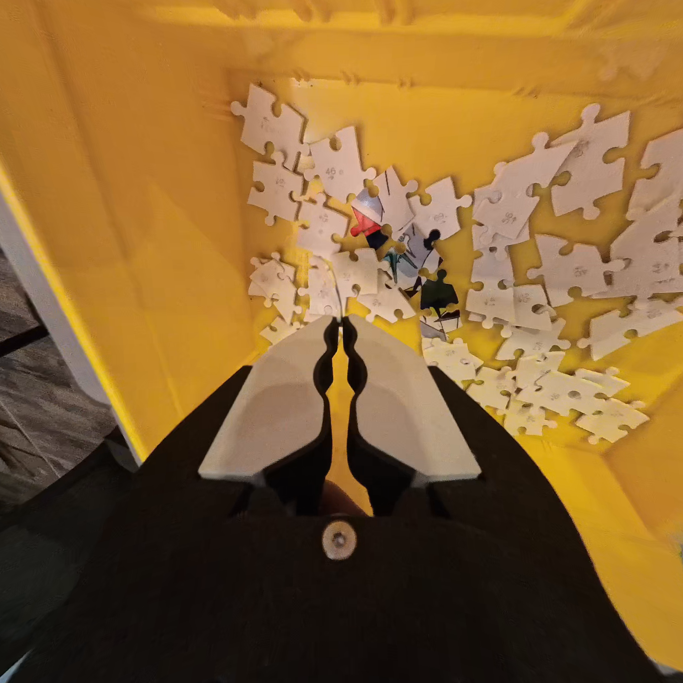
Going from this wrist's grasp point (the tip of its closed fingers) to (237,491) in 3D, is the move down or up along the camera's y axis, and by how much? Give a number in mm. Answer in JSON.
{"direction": "down", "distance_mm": 42}

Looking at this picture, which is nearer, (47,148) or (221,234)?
(47,148)

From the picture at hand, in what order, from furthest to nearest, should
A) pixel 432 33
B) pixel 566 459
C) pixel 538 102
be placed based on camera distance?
1. pixel 566 459
2. pixel 538 102
3. pixel 432 33

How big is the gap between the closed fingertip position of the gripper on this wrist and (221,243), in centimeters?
8.2

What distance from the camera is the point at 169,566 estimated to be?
0.046 m

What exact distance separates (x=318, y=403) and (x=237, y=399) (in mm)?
24

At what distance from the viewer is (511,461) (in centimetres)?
6.5

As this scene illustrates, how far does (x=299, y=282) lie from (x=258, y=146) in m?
0.074

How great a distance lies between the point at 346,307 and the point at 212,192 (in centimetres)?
9.5

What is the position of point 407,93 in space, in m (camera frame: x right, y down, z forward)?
(0.028, -0.106, 0.122)

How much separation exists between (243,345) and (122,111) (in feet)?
0.445

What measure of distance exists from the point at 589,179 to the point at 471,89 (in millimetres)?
62

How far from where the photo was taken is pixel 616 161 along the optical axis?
11.5cm

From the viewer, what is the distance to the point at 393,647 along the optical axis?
0.038 meters

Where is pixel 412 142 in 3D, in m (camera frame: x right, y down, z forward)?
(0.032, -0.091, 0.131)

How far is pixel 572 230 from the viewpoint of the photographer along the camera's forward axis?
132 millimetres

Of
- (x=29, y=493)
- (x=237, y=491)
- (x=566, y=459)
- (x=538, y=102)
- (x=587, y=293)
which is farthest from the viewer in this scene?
(x=29, y=493)

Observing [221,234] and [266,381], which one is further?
[221,234]

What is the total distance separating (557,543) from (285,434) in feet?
0.191

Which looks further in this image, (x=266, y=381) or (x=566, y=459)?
(x=566, y=459)

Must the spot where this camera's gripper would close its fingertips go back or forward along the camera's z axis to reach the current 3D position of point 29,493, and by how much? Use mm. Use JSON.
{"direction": "forward", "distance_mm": 2949}

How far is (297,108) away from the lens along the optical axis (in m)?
0.135

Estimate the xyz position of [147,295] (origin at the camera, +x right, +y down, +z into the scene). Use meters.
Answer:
(-0.086, -0.020, 0.127)

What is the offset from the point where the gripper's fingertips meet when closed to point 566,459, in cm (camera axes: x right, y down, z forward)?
(15.1, 9.0, 5.0)

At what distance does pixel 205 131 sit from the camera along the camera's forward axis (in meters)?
0.131

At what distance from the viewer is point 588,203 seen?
12.4 centimetres

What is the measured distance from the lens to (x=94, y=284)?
10.6 centimetres
